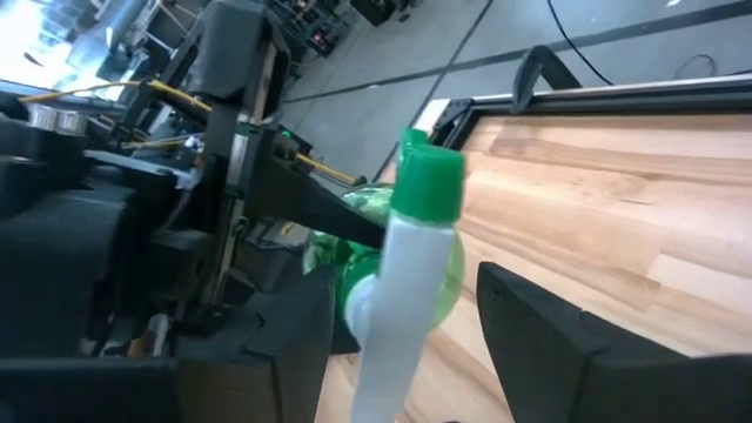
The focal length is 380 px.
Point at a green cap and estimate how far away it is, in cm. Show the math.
Position in the image: (427, 197)
Edges: (422, 221), (437, 147)
Size in the image = √((437 - 422)² + (221 - 147)²) = 76 px
Physical size ≈ 1.6 cm
Depth = focal length × physical size / size in the image = 380 × 1.6 / 76 = 8.0 cm
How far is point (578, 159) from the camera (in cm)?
41.0
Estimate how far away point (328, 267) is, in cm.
10.1
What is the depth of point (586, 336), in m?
0.07
